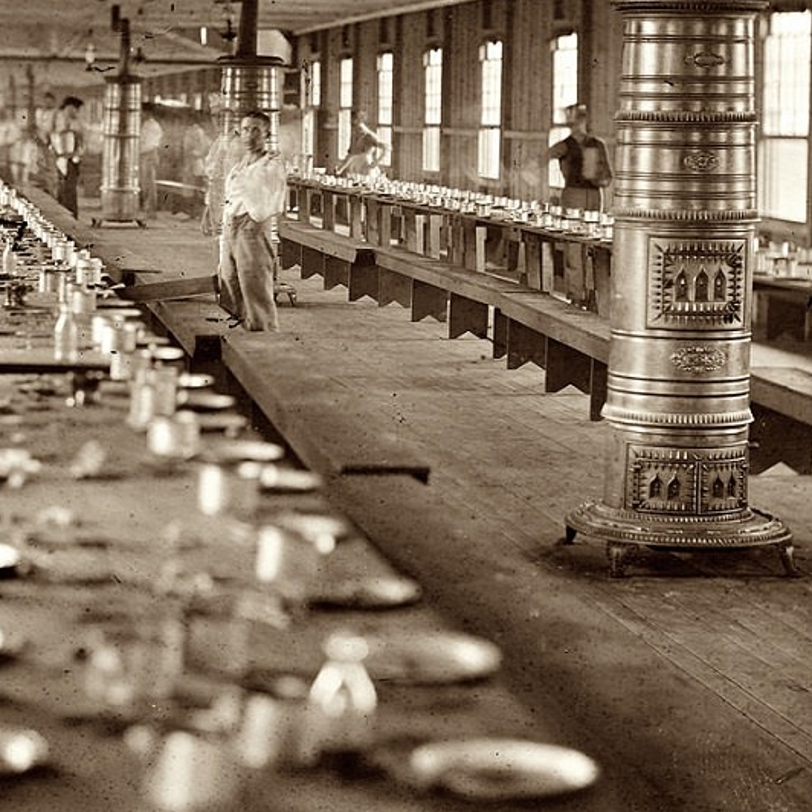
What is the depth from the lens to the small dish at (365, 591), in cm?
451.2
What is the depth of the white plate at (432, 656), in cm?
449.2
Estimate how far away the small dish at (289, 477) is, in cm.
535.5
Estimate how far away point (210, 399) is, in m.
5.871
